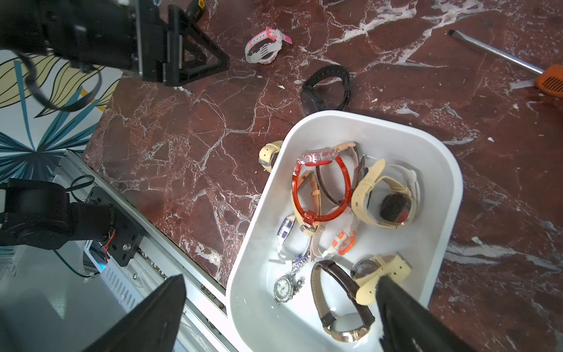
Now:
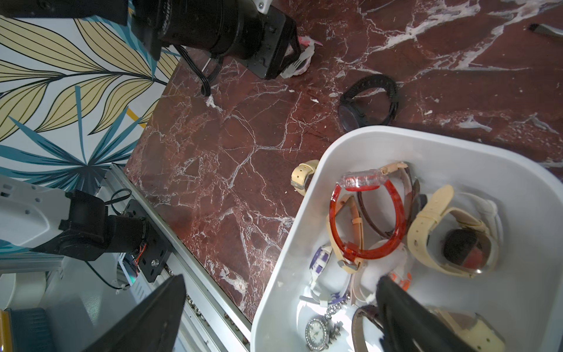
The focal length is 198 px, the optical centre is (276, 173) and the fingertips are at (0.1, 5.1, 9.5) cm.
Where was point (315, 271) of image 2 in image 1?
[281, 236]
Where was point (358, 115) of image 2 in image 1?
[317, 101]
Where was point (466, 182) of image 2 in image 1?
[398, 157]
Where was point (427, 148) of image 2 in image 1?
[370, 130]
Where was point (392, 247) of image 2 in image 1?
[341, 210]
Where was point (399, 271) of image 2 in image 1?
[347, 229]
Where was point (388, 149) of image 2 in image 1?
[340, 131]
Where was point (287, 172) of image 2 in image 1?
[256, 153]
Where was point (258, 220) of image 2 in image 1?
[230, 199]
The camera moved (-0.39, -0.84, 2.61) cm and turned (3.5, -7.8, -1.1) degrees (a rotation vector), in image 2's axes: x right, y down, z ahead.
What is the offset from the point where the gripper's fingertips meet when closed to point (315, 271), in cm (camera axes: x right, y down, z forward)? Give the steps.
In image 1: (281, 236)
Lens distortion: small, but non-square pixels can throw off triangulation
Depth by eye: about 20.4 cm
Right of the camera: about 4.0 cm
Down from the camera: about 9.4 cm
From the fingertips = (right, down, depth) - fingertips = (4.0, 9.4, 20.4) - (0.1, 5.1, 9.5) = (3.9, 4.3, 10.9) cm
Would the fingertips close on that exact spot? no
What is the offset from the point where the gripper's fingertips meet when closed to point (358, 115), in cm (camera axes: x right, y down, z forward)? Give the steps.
In image 1: (317, 101)
Lens distortion: small
With the camera's turn undone = (317, 101) rotated by (-3.5, 7.8, 1.1) degrees = (346, 113)
Disparity in x = 346 - 358 = -12 px
Pixels from centre = 346 - 276 = 70 px
Depth = (focal length * move right - pixels from centre * move ahead) / disparity = (198 * (-0.39) - 70 * 2.61) / (-12) = (-77.22 - 182.7) / (-12) = -259.92 / (-12) = 21.7 cm
Right of the camera: about 9.0 cm
Down from the camera: about -5.8 cm
From the fingertips = (right, down, depth) - fingertips = (9.0, -5.8, 21.7) - (0.1, 5.1, 9.5) = (8.9, -10.9, 12.2) cm
Would the fingertips close on that exact spot? no
